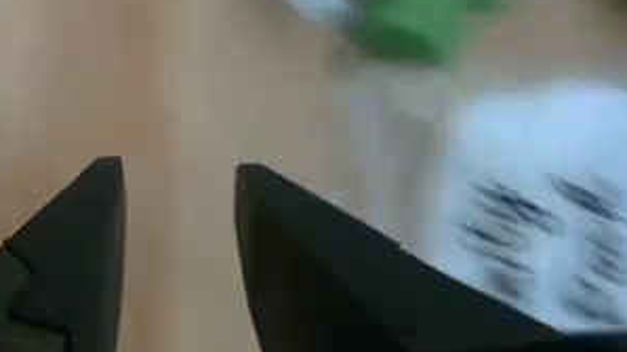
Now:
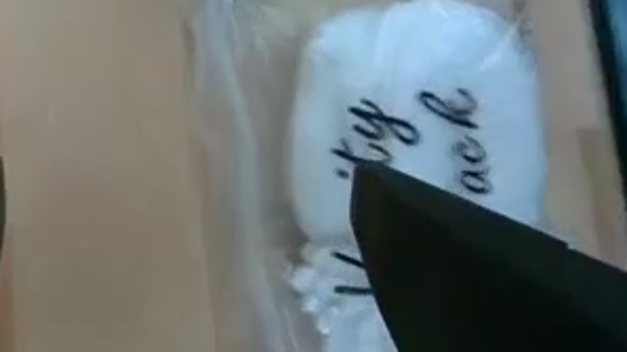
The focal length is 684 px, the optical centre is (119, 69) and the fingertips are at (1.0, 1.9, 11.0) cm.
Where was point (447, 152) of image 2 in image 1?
[583, 239]
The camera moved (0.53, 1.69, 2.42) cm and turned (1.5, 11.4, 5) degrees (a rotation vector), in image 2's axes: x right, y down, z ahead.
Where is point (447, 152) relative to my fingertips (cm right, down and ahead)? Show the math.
Same point in image 1: (583, 239)
Lens distortion: small
Without the rotation = (583, 239) rotated by (-1.5, -11.4, -5) degrees = (420, 208)
Disparity in y = 208 - 152 = 56 px
Pixels from centre = 208 - 69 = 139 px
Depth = (focal length · move down - pixels from centre · move ahead) / disparity = (684 · 1.69 - 139 · 2.42) / 56 = (1155.96 - 336.38) / 56 = 819.58 / 56 = 14.6 cm
Right of the camera = (x - centre x) · depth / focal length = (447 - 119) · 14.6 / 684 = 7.0 cm
Down from the camera = (y - centre y) · depth / focal length = (152 - 69) · 14.6 / 684 = 1.8 cm
From the fingertips = (right, down, depth) - fingertips = (7.0, 1.8, 14.6) - (1.0, 1.9, 11.0) = (6.0, -0.1, 3.6) cm
If I closed now, would that point be between the fingertips? no
